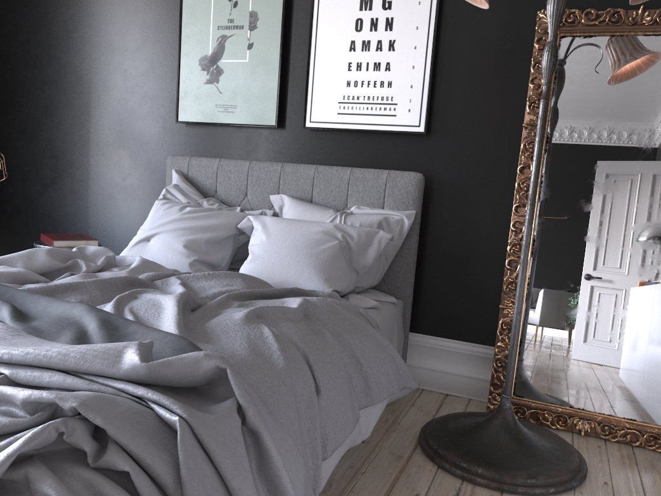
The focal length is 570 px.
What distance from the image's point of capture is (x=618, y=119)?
2918 millimetres

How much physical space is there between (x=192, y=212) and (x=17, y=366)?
197 centimetres

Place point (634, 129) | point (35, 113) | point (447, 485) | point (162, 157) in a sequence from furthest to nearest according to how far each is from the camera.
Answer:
point (35, 113)
point (162, 157)
point (634, 129)
point (447, 485)

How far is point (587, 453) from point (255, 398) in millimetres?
1991

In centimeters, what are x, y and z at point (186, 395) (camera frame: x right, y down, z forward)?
(-36, 34, 145)

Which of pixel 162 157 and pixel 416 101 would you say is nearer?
pixel 416 101

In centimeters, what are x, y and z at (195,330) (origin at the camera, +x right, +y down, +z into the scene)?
(-47, 25, 201)

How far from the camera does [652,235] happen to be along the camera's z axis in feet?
9.42

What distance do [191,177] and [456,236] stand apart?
5.83 feet

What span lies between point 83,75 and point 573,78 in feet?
11.2

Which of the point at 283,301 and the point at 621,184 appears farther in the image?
the point at 621,184

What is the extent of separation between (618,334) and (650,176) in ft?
2.66

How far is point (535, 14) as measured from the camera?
3.08 metres

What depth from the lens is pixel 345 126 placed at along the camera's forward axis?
3495mm

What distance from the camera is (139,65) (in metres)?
4.08

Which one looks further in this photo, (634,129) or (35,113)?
(35,113)

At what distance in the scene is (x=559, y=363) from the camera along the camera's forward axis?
3039mm

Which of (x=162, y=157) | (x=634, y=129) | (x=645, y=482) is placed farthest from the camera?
(x=162, y=157)

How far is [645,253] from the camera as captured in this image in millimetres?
2882

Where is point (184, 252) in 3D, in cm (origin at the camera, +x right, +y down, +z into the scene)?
(-80, -4, 315)

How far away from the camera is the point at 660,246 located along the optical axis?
9.38ft

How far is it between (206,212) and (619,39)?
7.86 ft

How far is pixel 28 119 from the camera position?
14.9 feet
